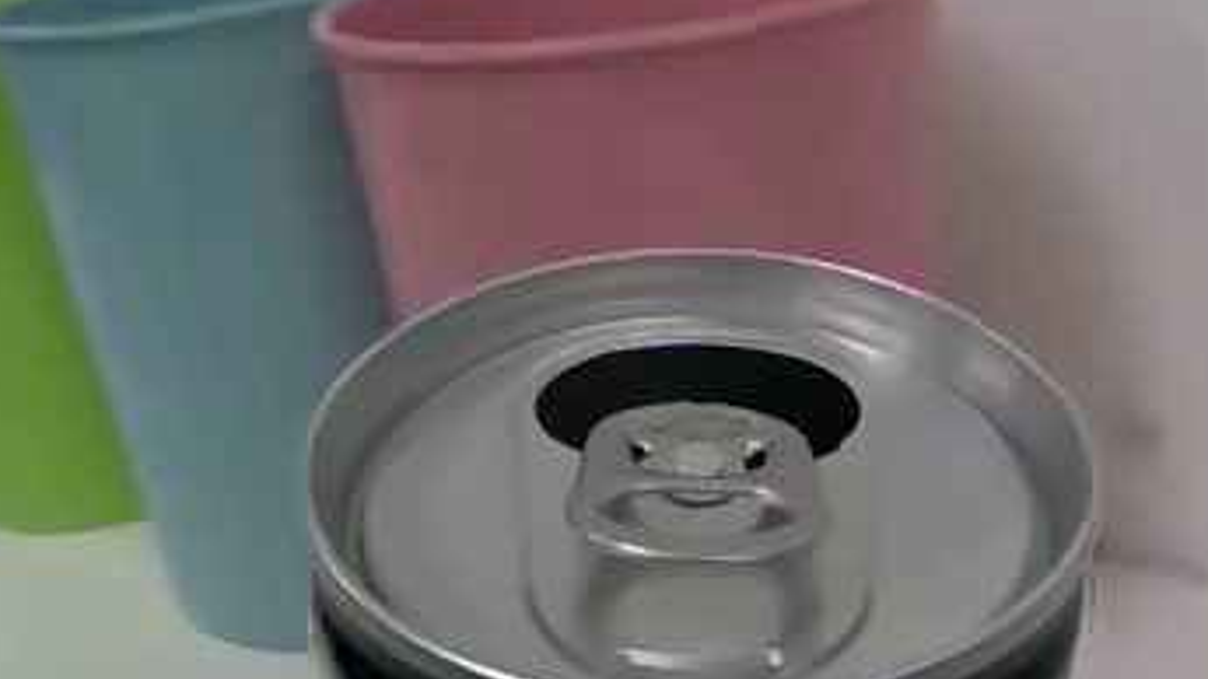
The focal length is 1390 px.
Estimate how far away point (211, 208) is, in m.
0.406
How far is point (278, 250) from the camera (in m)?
0.413
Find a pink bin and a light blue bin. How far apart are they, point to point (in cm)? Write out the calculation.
Pink bin: at (649, 141), depth ≈ 29.8 cm
Light blue bin: at (194, 264), depth ≈ 41.4 cm
Difference in the image plane ≈ 14.2 cm
Depth difference = 41.4 − 29.8 = 11.6 cm
Straight-line distance = √(difference in the image plane² + depth difference²) = √(14.2² + 11.6²) = 18.3 cm
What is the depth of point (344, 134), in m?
0.408
